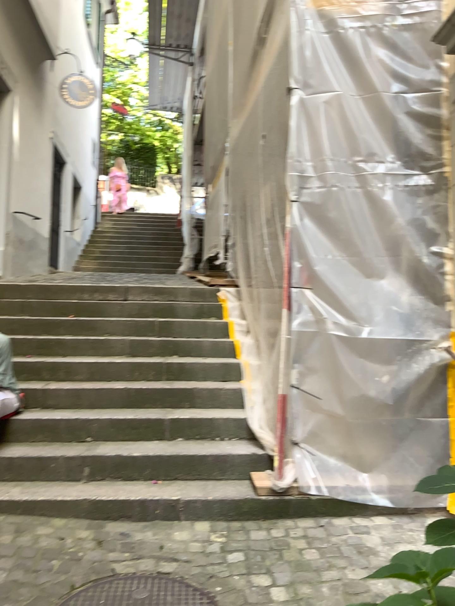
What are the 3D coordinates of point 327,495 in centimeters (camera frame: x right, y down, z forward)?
(56, 110, 288)

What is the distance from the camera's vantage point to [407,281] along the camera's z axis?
2.97 m

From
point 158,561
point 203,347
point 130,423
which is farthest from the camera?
point 203,347

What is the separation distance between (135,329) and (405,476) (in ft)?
8.91

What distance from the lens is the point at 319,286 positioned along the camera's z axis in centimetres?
303

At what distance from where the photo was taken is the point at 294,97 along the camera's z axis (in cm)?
315

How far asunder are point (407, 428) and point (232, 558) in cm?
121

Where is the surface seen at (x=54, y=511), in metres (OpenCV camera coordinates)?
(-0.94, 1.14, 2.75)

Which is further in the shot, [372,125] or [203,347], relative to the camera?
[203,347]

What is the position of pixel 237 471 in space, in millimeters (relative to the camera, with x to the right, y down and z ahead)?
(52, 1029, 3074)

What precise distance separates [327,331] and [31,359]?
2.39m

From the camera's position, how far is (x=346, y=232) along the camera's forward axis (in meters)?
3.06

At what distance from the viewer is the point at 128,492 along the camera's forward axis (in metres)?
2.89

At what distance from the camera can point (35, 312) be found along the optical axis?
4742mm

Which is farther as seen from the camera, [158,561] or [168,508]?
[168,508]

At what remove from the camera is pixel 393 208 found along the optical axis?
9.88 ft

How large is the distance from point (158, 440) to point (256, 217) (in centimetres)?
188

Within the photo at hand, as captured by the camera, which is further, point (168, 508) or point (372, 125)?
point (372, 125)

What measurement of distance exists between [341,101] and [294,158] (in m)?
0.45

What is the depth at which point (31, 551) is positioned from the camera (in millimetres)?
2385

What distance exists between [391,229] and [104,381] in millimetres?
2387

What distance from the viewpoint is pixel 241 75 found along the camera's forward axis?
4.71 m

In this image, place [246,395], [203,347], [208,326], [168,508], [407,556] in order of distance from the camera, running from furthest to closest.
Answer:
[208,326] → [203,347] → [246,395] → [168,508] → [407,556]
